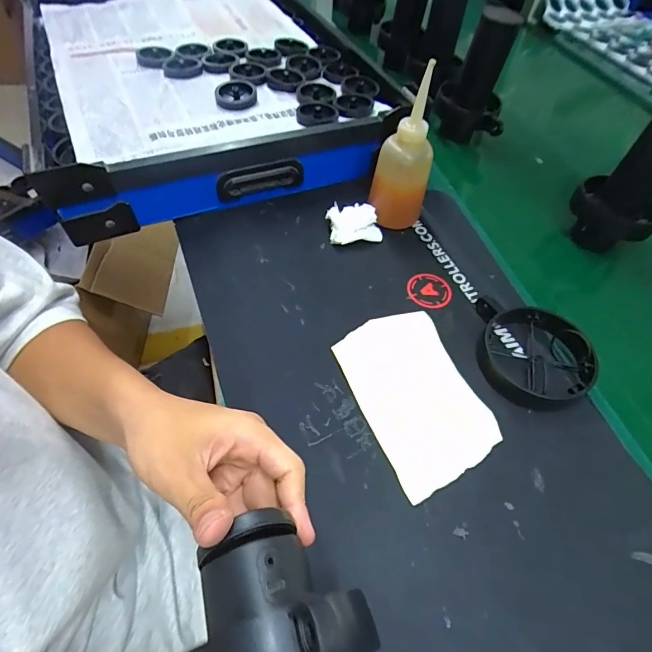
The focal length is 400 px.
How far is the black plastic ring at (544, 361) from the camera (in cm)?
36.7
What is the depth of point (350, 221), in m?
0.46
